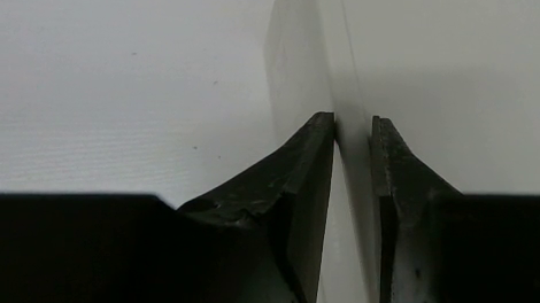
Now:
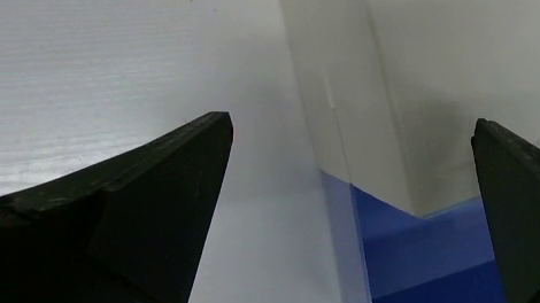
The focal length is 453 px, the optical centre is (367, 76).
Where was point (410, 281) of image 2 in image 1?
out of view
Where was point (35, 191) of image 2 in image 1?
on the gripper
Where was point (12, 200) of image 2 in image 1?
on the gripper
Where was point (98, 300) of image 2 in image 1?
on the gripper
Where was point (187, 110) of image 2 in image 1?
hidden
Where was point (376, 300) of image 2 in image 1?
out of view
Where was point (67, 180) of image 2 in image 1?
on the gripper
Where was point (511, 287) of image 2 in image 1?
on the gripper
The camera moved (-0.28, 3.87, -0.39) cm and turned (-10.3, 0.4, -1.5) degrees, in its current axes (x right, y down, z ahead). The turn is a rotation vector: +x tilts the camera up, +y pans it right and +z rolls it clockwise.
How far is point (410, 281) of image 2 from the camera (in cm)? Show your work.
Match in image 1: out of view, so can't triangulate
Depth ≈ 31.0 cm
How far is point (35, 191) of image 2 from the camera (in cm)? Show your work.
Match in image 1: it moves with the camera, so can't triangulate
Depth ≈ 8.2 cm
